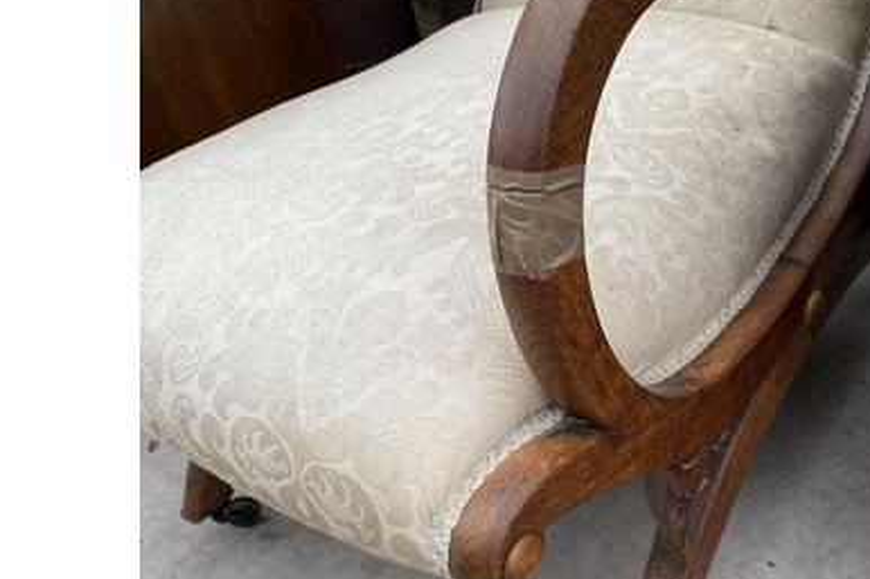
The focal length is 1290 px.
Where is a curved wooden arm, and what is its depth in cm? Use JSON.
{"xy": [566, 125], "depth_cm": 68.7}
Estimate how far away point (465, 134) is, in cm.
97.3
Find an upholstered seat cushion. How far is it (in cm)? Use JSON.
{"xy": [400, 266], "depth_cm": 84.9}
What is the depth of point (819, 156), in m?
1.04
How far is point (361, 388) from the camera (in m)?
0.80
